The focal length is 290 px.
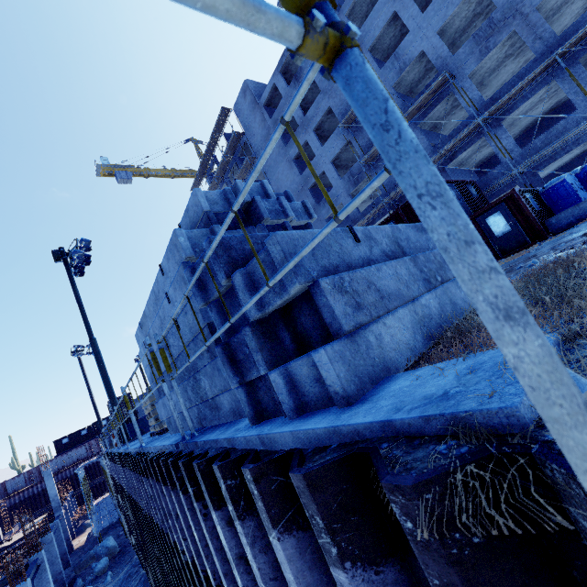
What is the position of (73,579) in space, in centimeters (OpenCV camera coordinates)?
(-1509, 1962, 2016)

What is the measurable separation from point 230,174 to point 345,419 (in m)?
47.6

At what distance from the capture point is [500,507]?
690 mm

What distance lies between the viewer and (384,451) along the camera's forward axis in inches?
40.1

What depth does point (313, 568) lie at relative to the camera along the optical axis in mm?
1378

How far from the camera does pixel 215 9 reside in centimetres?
31

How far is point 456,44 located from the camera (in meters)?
23.0

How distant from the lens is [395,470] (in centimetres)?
86

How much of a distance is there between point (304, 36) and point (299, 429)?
1608 millimetres

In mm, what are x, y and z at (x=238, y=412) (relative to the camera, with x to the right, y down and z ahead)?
(-600, 1284, 3174)

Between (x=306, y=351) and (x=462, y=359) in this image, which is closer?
(x=462, y=359)

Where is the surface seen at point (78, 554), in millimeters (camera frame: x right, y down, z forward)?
(-18664, 22643, 25469)

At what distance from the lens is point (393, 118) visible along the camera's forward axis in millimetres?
396

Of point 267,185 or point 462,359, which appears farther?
point 267,185

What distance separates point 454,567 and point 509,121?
1101 inches

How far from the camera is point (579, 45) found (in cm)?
1577

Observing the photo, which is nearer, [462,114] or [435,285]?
[435,285]

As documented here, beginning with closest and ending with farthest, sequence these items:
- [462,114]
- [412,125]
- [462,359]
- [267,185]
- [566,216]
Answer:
1. [462,359]
2. [267,185]
3. [566,216]
4. [412,125]
5. [462,114]

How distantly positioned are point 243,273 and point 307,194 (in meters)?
32.4

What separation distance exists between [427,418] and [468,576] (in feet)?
1.26

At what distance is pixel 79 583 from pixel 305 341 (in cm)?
2783

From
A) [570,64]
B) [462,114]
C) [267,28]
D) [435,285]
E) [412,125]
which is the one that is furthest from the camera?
[462,114]

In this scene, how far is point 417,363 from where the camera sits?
204 centimetres
